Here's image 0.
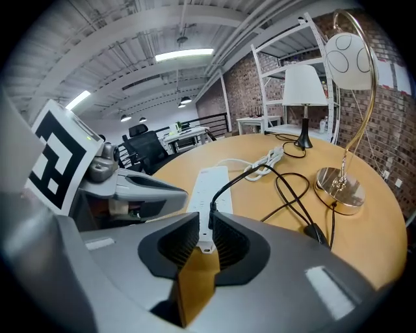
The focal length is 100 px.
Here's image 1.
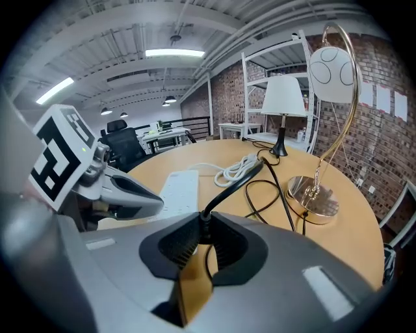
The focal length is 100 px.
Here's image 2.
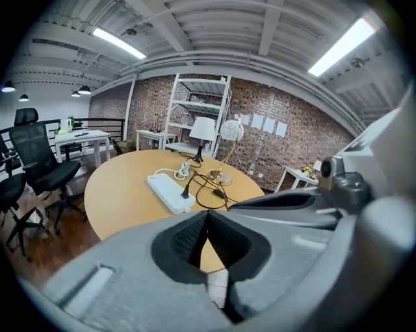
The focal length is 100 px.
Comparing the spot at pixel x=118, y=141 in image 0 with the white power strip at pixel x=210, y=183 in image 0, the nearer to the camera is the white power strip at pixel x=210, y=183 in image 0.
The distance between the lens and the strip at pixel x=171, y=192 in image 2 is 1.1 feet.
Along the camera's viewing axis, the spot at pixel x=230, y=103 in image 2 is 6.1 feet out.
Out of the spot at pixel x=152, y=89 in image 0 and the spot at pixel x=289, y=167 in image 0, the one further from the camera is the spot at pixel x=152, y=89 in image 0.
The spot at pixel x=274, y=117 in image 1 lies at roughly 5.0 feet from the camera.
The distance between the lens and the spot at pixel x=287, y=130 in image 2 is 5.7 feet.
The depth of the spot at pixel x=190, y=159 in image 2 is 2.7 feet.
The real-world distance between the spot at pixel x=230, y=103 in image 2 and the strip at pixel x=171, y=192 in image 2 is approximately 7.1 feet.
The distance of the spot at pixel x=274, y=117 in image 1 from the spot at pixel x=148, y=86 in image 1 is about 14.8 feet.
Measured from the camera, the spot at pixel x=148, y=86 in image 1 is 9.7 feet away.
